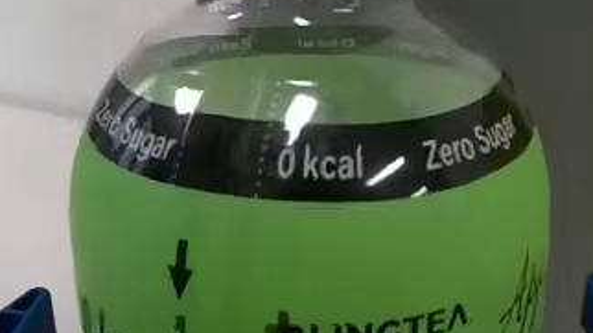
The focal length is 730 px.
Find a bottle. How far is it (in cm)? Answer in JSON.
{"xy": [312, 271], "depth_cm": 7.1}
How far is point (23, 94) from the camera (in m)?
0.56
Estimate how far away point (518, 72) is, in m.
0.21
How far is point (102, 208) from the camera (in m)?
0.08
